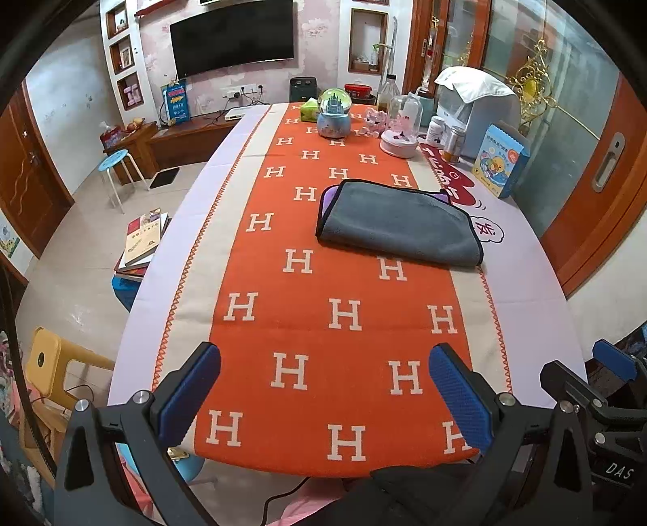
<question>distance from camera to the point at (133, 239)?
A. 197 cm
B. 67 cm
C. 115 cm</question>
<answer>B</answer>
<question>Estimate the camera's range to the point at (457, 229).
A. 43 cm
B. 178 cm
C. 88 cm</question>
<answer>A</answer>
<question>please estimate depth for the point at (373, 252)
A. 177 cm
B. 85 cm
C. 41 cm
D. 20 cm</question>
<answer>C</answer>
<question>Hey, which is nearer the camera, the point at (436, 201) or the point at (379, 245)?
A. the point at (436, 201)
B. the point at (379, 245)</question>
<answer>B</answer>
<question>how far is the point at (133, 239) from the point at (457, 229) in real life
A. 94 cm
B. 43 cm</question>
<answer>A</answer>
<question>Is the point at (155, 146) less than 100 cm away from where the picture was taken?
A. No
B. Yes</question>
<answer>A</answer>
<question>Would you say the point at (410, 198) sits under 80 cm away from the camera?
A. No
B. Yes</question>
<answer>B</answer>
